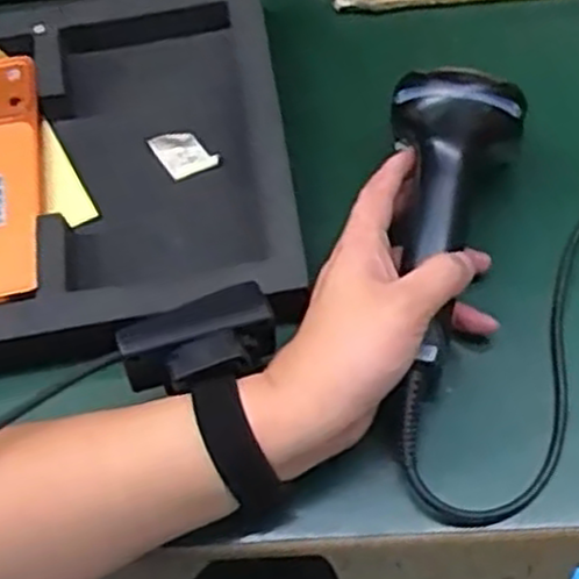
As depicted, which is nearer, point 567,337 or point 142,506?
point 142,506

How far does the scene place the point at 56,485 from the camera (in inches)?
14.38

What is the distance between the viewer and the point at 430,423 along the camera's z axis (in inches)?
16.82

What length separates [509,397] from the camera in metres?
0.430

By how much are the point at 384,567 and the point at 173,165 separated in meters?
0.796

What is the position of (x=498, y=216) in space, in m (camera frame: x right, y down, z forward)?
(0.114, -0.039, 0.474)

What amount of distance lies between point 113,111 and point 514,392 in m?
0.284

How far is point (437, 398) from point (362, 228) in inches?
3.71

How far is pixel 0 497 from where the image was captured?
0.361 m

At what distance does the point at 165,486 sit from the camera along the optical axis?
370 mm

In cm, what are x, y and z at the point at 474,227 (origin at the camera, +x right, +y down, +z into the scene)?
(10.0, -3.4, 47.2)

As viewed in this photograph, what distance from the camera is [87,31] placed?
1.780 ft

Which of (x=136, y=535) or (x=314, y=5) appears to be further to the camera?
(x=314, y=5)

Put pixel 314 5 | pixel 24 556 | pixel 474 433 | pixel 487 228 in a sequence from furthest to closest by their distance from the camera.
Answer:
pixel 314 5 → pixel 487 228 → pixel 474 433 → pixel 24 556

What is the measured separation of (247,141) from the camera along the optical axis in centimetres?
49.7

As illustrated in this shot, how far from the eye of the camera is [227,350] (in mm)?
377

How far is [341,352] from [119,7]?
0.964ft

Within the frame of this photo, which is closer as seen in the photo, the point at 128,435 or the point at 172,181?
the point at 128,435

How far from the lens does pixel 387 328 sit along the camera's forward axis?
1.198ft

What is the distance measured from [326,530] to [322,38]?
31.4cm

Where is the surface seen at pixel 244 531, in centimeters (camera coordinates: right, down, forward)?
(-2.1, 11.4, 40.7)

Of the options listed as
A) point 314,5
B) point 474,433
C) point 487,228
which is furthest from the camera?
point 314,5
